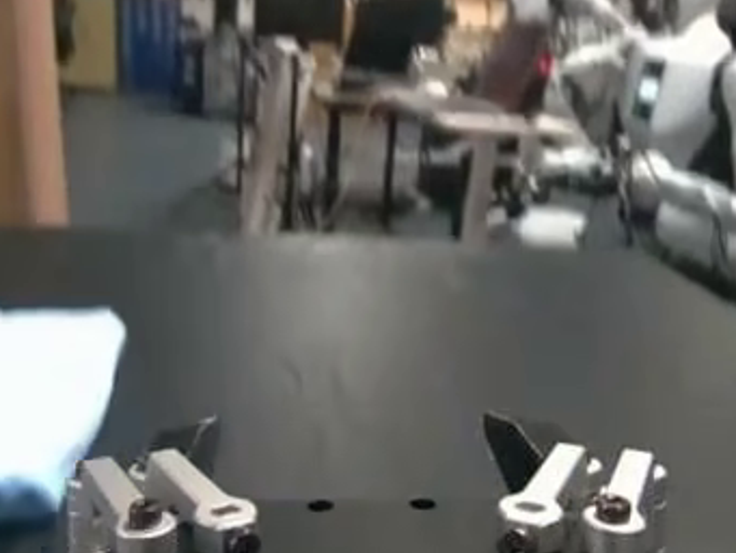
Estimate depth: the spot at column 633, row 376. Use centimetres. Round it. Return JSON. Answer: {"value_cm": 64}
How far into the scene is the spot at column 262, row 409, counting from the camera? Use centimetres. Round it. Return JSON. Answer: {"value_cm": 52}
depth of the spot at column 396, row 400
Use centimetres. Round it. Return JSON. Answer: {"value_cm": 55}
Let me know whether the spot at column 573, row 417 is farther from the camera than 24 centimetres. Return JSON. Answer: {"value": true}
